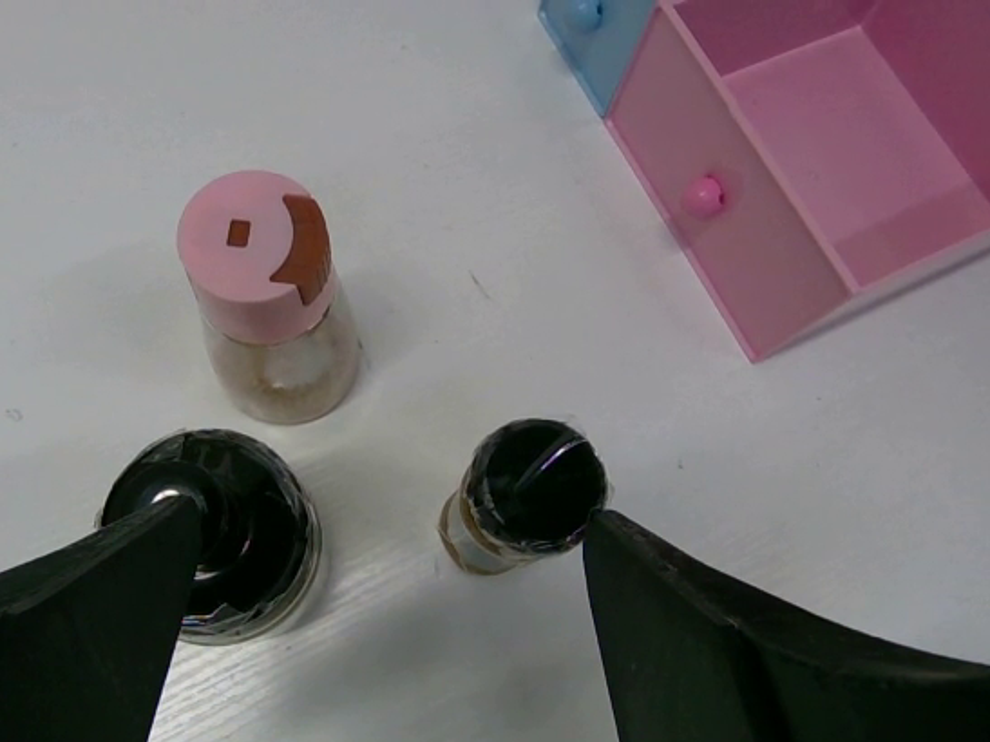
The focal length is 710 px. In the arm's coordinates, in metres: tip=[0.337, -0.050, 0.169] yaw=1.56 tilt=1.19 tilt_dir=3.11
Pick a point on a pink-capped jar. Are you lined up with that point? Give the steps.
Pink-capped jar: pixel (254, 230)
Going straight down, the gripper lands at: (381, 592)
Error right in the picture ≈ -0.042 m
Error up in the picture ≈ 0.098 m
Picture right, in the arm's axes = (cos(yaw), sin(yaw)) = (cos(1.56), sin(1.56)) = (0.011, 1.000)
Picture up, in the arm's axes = (-sin(yaw), cos(yaw)) = (-1.000, 0.011)
Move = error right × picture right + error up × picture up = -0.042 × (0.011, 1.000) + 0.098 × (-1.000, 0.011) = (-0.098, -0.041) m
Target = tip + move = (0.337, -0.050) + (-0.098, -0.041) = (0.239, -0.091) m
Length of the move = √((-0.098)² + (-0.041)²) = 0.106 m
Lined up (within 0.02 m)? 0.106 ≥ 0.02, so no
